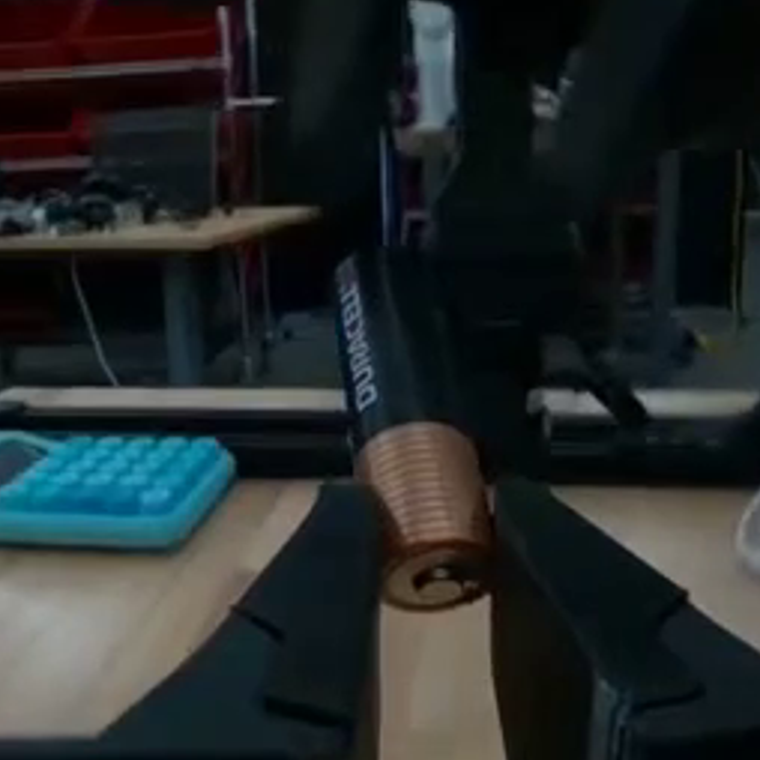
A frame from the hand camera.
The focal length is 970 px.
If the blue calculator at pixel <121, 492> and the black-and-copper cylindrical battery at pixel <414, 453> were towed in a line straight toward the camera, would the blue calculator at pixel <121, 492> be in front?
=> No
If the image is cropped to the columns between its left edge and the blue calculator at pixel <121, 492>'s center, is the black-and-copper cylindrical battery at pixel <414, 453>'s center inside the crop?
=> No
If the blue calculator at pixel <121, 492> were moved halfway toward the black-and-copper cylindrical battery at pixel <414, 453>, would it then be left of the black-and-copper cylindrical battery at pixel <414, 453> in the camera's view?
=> Yes
